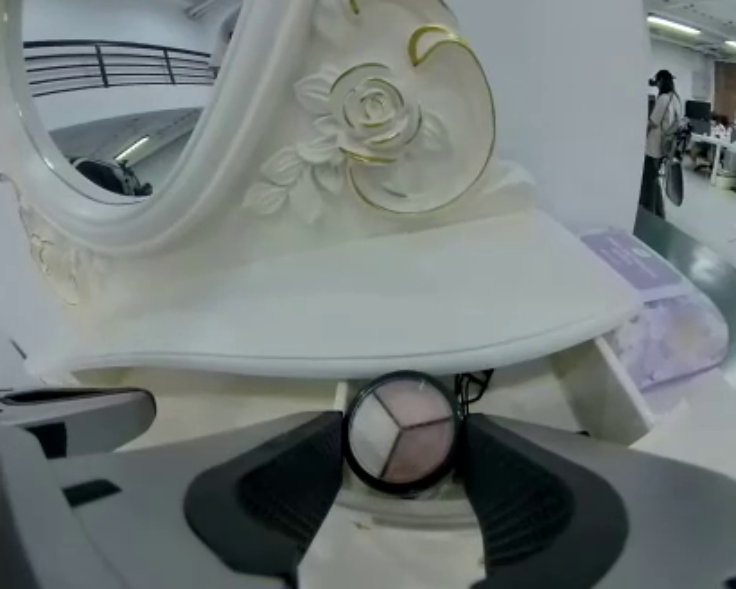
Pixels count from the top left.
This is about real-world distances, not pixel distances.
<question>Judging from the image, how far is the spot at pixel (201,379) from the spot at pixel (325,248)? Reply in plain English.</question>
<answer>I'd say 8.4 inches.</answer>
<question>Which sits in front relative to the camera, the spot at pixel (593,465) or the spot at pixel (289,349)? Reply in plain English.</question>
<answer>The spot at pixel (593,465), I think.</answer>
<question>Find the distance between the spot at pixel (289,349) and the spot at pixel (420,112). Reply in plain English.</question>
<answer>Straight line: 6.6 inches.</answer>
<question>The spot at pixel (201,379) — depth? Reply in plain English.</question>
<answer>About 11.4 inches from the camera.</answer>
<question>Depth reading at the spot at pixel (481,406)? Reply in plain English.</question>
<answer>Maybe 6.3 inches.</answer>
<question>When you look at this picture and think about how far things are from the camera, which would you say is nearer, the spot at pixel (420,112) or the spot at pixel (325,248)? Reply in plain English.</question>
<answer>The spot at pixel (420,112) is closest.</answer>
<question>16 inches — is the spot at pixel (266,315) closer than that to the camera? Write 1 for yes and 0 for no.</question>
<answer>1</answer>
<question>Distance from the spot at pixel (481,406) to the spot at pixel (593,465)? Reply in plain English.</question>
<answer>~4.7 inches</answer>
